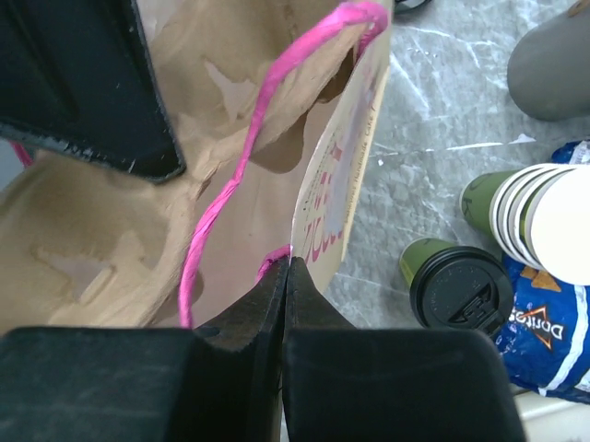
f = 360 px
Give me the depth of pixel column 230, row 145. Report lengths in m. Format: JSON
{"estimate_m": 0.128}
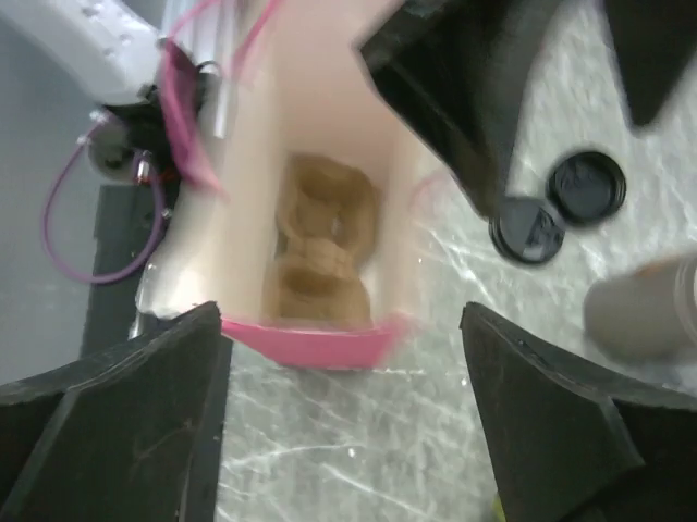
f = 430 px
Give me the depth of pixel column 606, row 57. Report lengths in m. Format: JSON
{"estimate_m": 0.586}
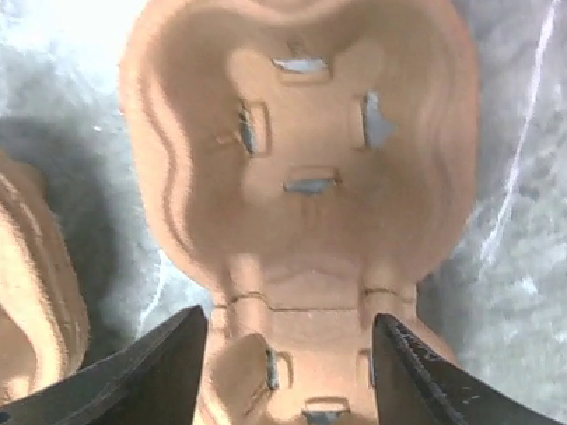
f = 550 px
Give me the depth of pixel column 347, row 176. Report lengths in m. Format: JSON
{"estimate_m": 0.210}
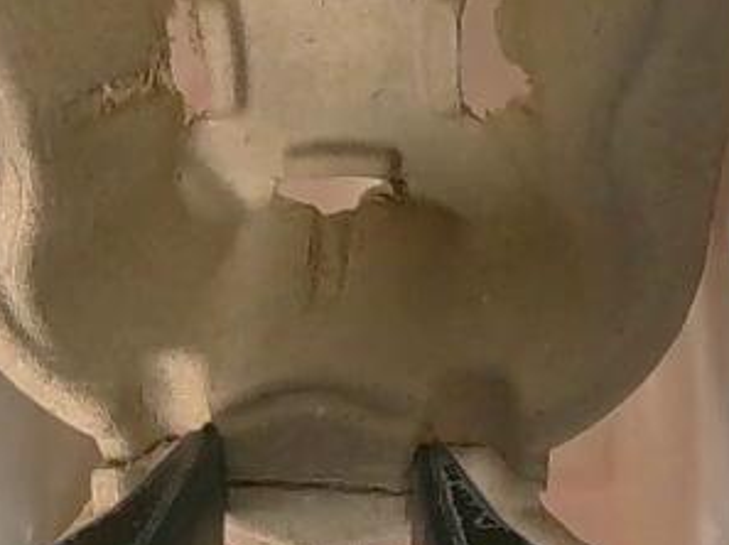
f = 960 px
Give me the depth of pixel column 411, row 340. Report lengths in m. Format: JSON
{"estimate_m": 0.145}
